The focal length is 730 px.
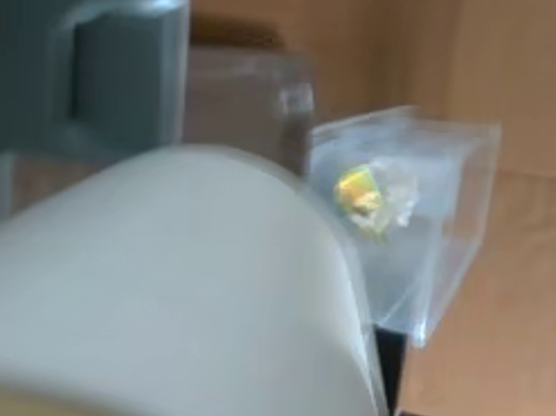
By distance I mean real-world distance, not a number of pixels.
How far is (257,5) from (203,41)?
62 millimetres

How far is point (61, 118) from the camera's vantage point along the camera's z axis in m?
0.154

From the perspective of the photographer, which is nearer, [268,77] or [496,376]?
[268,77]

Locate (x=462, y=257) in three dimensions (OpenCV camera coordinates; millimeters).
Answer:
(182, 49, 703)

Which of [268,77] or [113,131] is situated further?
[268,77]

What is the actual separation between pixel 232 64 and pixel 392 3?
0.323 m

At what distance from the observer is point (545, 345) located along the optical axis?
106.0 cm

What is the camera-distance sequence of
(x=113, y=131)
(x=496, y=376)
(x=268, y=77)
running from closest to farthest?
1. (x=113, y=131)
2. (x=268, y=77)
3. (x=496, y=376)

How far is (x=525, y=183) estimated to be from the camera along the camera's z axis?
1.022m

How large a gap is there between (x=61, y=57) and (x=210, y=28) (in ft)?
0.722

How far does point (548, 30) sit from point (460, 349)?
0.498 metres

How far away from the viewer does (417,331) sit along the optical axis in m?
0.478

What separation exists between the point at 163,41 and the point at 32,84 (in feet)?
0.095

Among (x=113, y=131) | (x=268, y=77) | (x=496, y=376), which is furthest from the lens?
(x=496, y=376)

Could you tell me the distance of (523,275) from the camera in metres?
1.052

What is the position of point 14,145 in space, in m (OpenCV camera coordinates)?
(-0.054, -0.013, 0.159)

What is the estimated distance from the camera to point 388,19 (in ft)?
2.177

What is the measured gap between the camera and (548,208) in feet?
3.329

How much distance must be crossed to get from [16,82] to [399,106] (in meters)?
0.629

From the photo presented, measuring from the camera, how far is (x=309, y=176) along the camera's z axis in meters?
0.510

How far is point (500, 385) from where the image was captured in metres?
1.102

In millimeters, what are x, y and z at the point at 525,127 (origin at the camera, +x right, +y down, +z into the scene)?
(351, -115, 1004)
